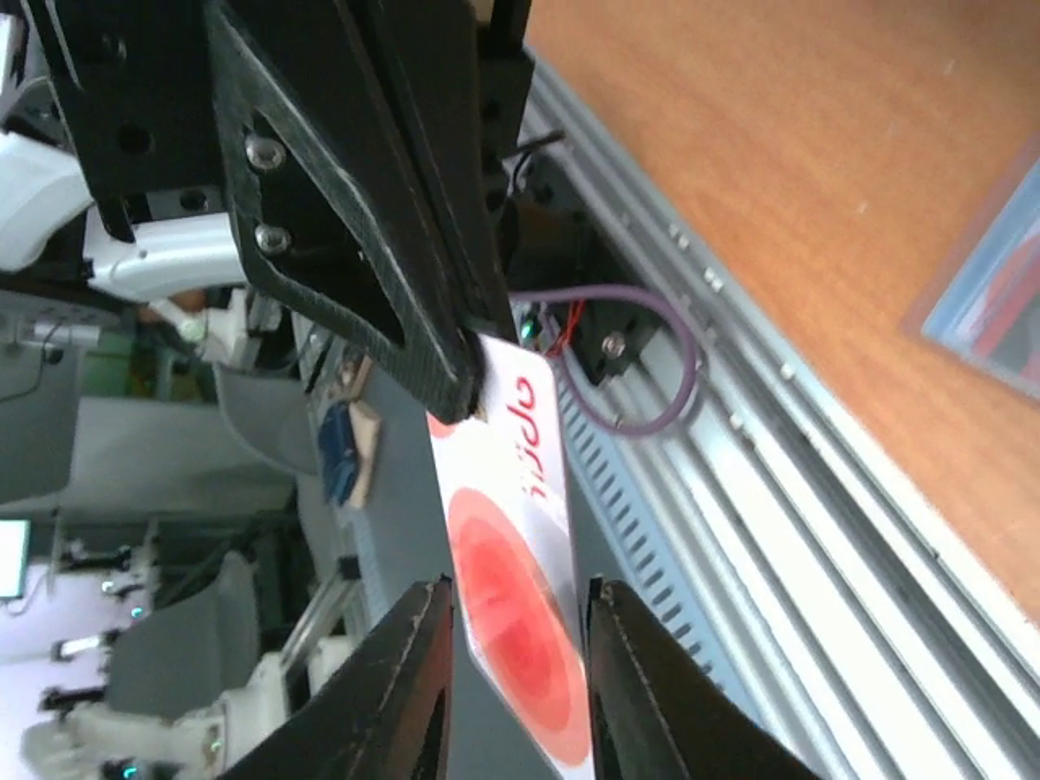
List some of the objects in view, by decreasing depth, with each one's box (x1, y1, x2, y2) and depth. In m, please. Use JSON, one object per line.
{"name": "gray office chair", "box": [106, 552, 260, 720], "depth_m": 1.478}
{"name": "clear plastic container", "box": [912, 136, 1040, 400], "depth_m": 0.231}

